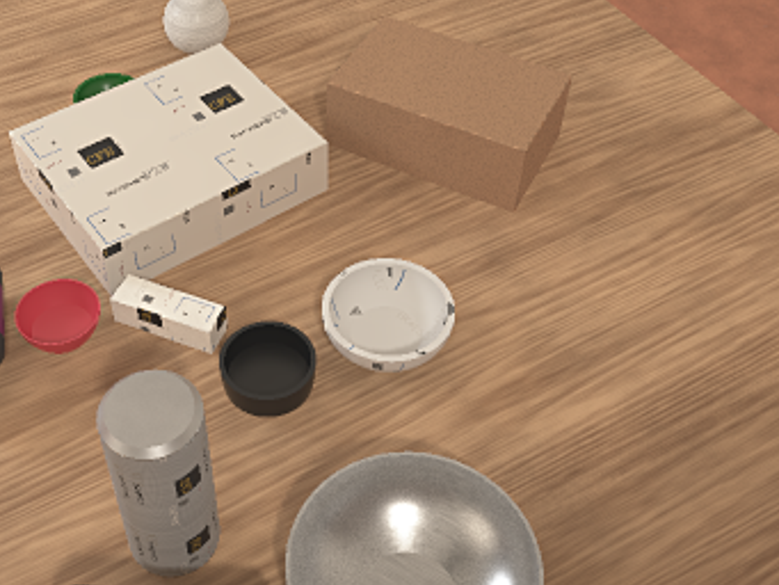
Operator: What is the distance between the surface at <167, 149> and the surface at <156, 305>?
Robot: 128 millimetres
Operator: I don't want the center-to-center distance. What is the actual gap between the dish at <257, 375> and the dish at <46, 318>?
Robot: 87 millimetres
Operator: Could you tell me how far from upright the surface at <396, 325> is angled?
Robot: 90°
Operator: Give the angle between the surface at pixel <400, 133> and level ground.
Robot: 90°
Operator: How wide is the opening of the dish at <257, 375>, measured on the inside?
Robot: 56 millimetres
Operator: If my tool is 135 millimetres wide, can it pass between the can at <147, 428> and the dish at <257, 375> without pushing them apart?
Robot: No
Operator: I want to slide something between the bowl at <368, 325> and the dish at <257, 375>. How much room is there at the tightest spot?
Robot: 12 millimetres
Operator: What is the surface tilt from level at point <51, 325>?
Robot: 1°
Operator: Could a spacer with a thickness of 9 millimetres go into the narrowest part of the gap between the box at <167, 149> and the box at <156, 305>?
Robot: No
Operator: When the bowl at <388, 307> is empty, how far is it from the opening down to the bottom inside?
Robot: 28 millimetres
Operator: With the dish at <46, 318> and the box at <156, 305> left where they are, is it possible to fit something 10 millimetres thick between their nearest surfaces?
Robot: No
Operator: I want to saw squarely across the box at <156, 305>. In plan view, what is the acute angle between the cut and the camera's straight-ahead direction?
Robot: 20°
